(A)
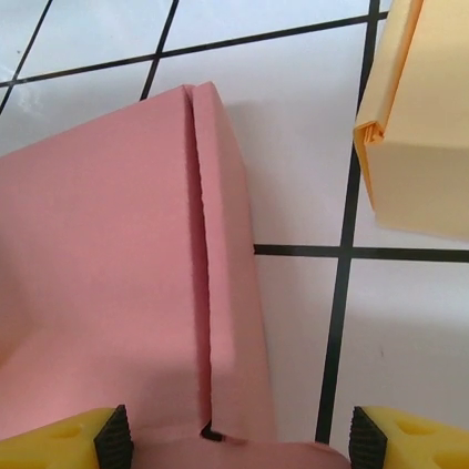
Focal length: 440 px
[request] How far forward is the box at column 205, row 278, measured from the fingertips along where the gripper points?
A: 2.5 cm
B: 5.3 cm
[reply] A
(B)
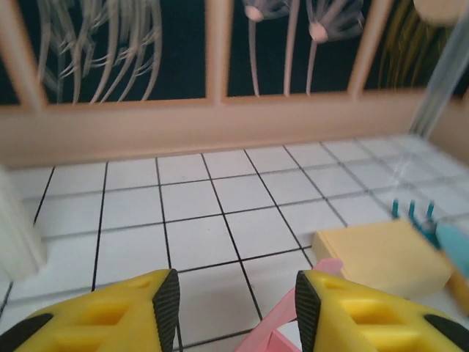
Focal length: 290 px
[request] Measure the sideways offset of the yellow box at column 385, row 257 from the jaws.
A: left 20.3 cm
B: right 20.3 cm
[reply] B
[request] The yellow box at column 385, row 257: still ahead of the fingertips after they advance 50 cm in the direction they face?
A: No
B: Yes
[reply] A
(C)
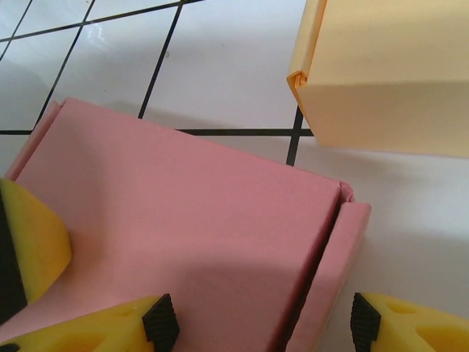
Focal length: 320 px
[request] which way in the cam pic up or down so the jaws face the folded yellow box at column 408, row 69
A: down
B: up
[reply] B
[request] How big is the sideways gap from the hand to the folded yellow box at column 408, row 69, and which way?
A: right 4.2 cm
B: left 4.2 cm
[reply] A
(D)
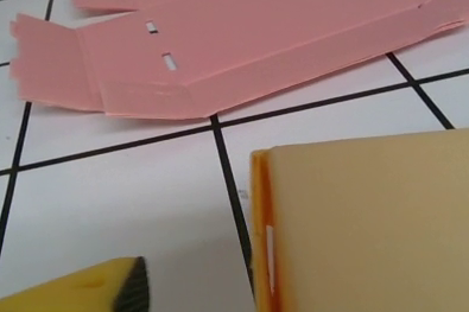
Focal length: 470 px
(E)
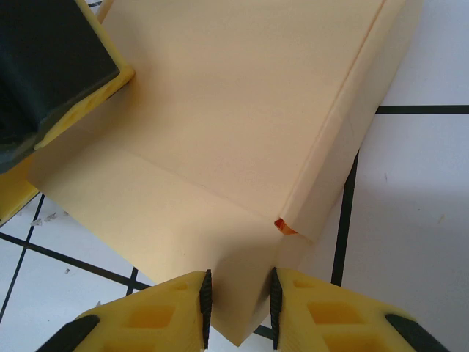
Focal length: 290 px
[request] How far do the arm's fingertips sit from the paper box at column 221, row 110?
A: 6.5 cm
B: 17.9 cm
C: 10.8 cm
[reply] A
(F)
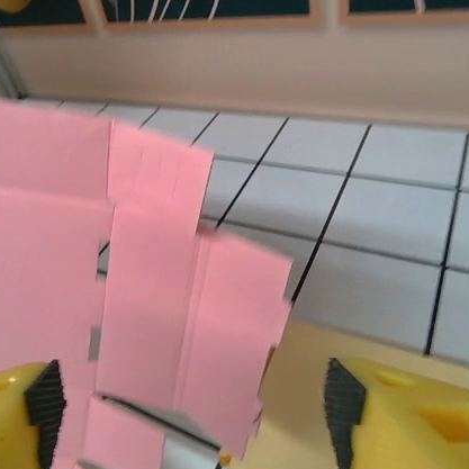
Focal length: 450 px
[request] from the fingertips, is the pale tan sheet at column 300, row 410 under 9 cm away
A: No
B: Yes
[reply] A
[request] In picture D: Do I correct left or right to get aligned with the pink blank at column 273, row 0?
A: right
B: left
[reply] A
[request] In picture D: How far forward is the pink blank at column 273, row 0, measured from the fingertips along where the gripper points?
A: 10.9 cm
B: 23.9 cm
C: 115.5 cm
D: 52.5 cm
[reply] B
